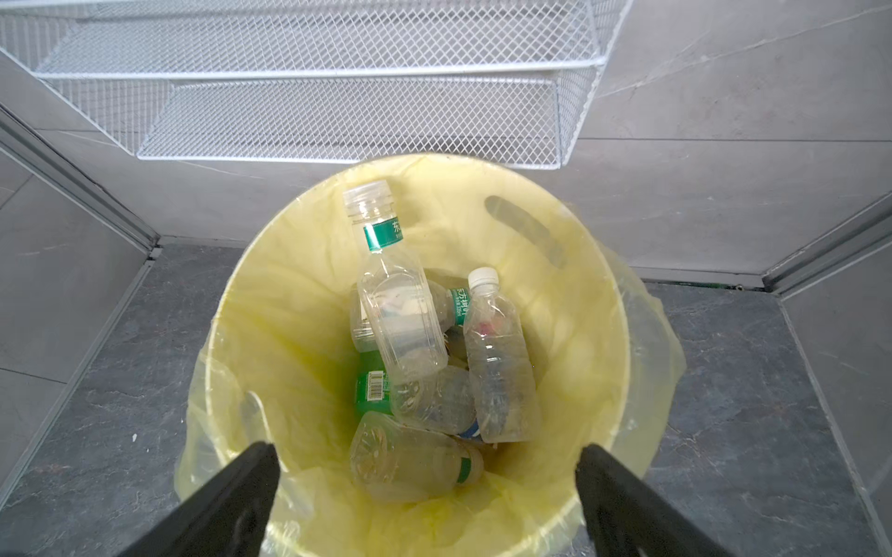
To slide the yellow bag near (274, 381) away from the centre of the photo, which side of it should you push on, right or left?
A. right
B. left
A
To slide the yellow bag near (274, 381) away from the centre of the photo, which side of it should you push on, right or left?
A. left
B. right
B
